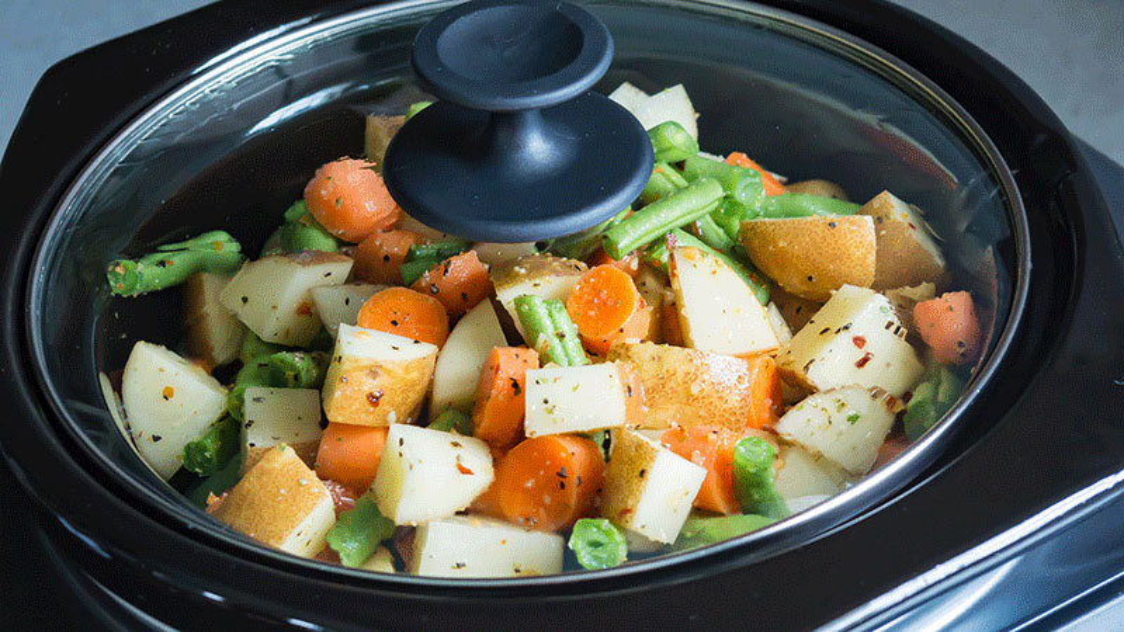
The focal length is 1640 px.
Of the two, the green vegetable piece at (174, 264) and the carrot slice at (550, 481), the one nearest the camera is the carrot slice.
Relative to the camera, the spot at (177, 445) sits at a depth of 0.450 meters.
In this image, the depth of the diced potato at (484, 549) is roughly 0.404 meters.
